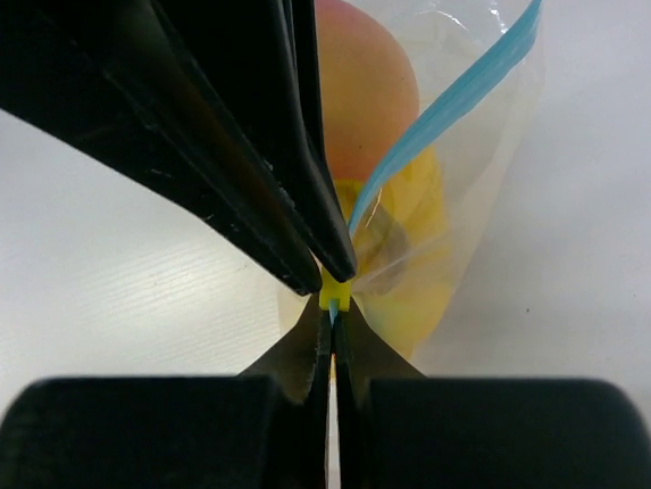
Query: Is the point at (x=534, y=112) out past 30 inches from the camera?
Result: No
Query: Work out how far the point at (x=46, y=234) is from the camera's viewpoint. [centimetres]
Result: 33.2 centimetres
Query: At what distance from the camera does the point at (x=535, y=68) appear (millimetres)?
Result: 316 millimetres
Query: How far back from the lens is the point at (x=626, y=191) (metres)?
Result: 0.290 metres
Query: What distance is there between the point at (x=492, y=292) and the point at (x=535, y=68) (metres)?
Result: 0.168 metres
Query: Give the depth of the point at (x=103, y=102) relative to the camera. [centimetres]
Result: 6.0 centimetres
